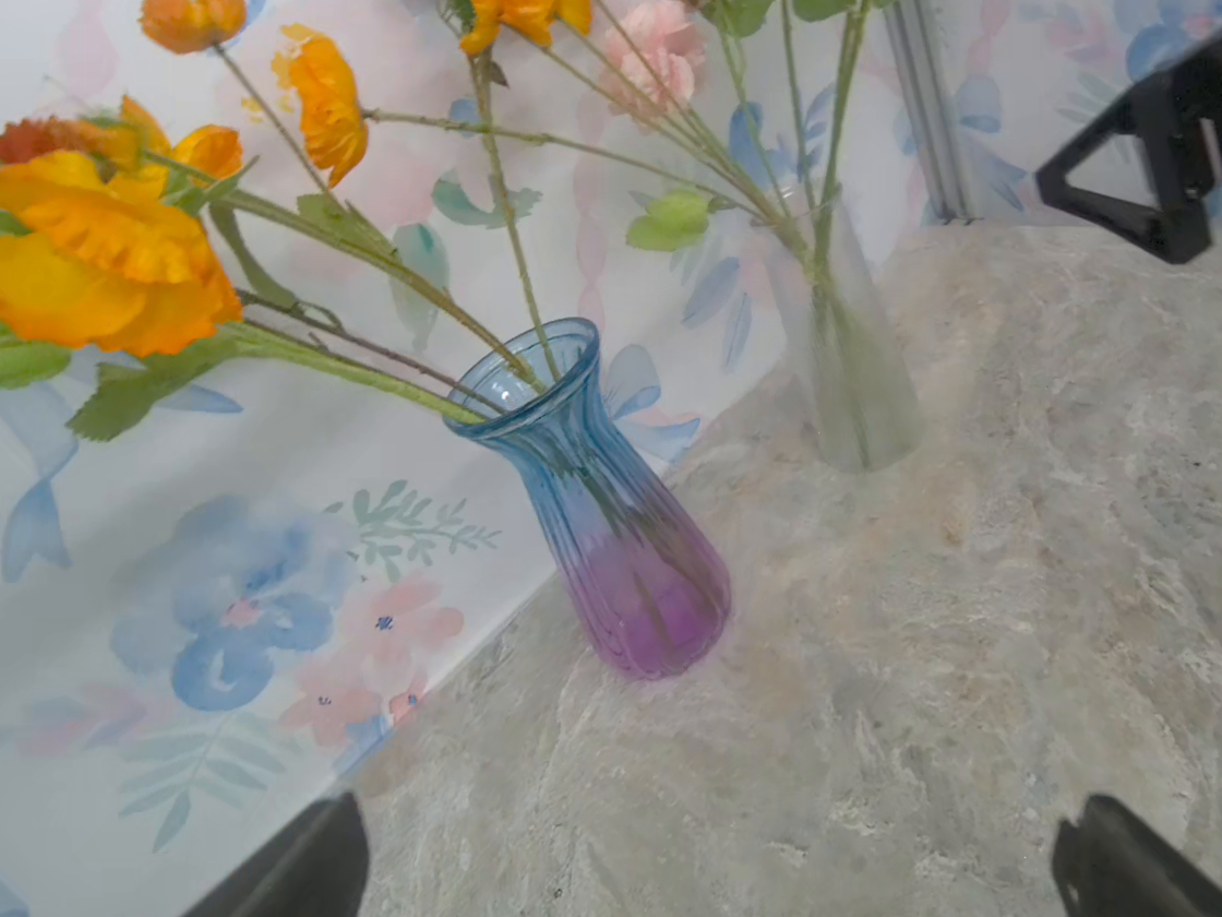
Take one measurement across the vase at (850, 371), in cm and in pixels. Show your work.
Actual span ≈ 19.2 cm
Edges: (799, 220), (882, 466)
Span in the image = sqrt((882 - 799)^2 + (466 - 220)^2) = 260 px
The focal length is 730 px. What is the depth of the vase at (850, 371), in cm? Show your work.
Depth = focal length * actual span / span in the image = 730 * 19.2 / 260 = 53.9 cm
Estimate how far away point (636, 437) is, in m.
0.708
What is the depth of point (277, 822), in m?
0.567
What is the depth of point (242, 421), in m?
0.512
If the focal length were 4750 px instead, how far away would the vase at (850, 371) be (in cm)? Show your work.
Depth = focal length * actual span / span in the image = 4750 * 19.2 / 260 = 350.8 cm
